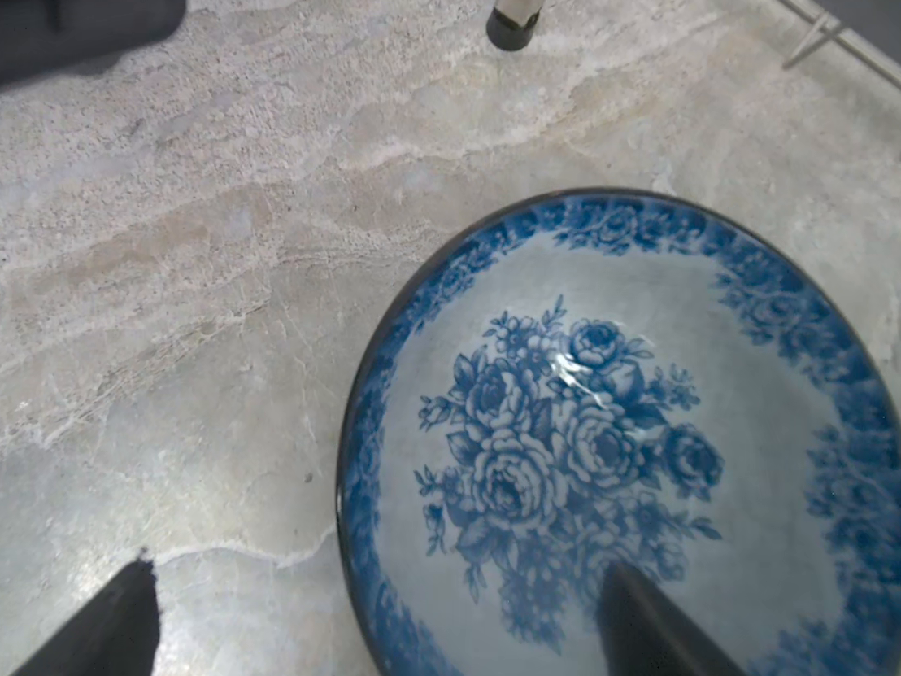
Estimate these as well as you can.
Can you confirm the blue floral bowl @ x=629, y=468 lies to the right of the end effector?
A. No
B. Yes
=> B
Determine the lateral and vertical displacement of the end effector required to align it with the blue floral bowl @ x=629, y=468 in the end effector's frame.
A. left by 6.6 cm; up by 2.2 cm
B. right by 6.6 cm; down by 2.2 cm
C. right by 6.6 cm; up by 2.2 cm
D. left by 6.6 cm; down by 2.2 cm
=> B
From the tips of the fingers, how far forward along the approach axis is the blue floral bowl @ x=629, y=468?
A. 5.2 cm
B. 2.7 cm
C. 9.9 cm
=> A
